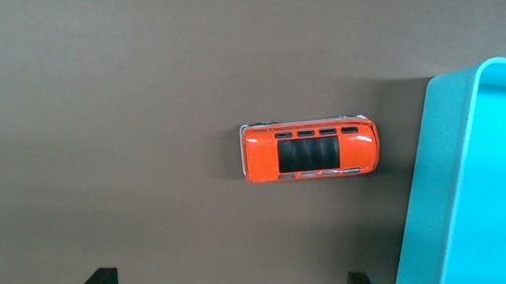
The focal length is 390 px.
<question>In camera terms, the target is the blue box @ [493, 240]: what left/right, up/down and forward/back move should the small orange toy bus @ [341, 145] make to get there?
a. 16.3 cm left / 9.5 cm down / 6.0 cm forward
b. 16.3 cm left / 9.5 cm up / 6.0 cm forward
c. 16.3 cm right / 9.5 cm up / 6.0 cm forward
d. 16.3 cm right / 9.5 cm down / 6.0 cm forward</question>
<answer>d. 16.3 cm right / 9.5 cm down / 6.0 cm forward</answer>
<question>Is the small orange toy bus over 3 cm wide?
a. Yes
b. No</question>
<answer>a. Yes</answer>
